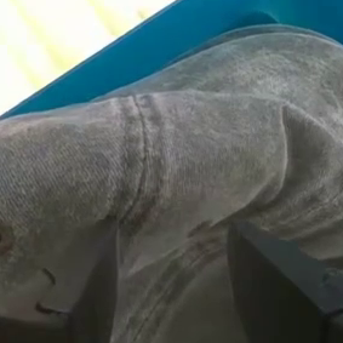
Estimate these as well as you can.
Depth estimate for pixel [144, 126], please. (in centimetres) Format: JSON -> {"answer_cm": 10.9}
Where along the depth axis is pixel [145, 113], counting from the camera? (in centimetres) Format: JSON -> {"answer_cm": 11.2}
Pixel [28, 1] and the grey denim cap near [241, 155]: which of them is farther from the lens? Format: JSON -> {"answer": "pixel [28, 1]"}
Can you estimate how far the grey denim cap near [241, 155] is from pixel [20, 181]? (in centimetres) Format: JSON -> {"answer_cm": 6.4}
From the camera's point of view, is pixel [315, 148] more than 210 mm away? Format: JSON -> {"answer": false}
